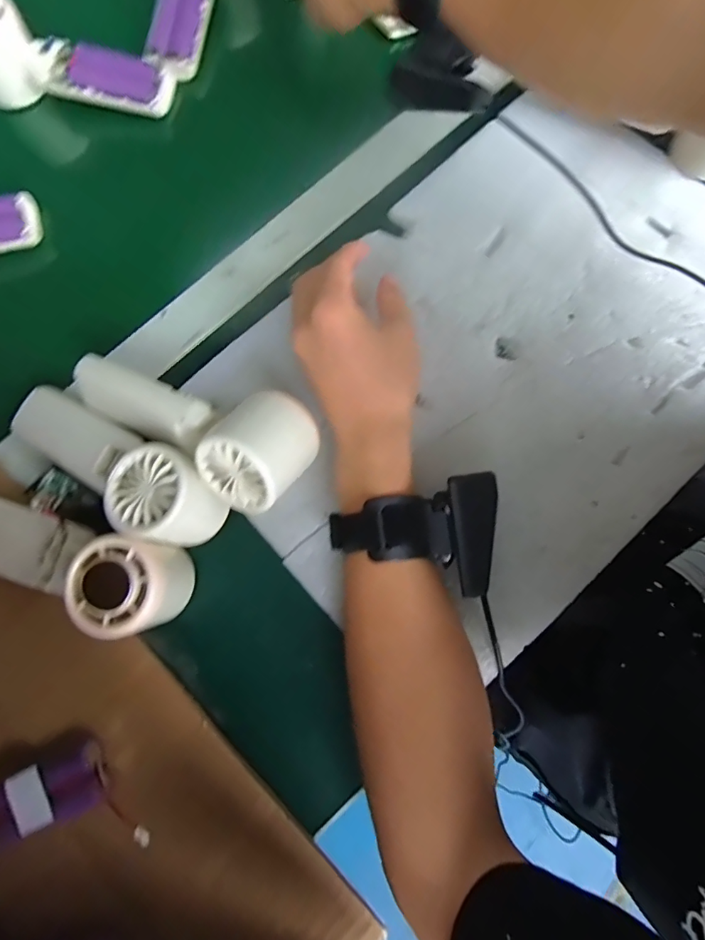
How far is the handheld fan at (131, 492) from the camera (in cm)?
31.2
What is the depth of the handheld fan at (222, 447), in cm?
28.9
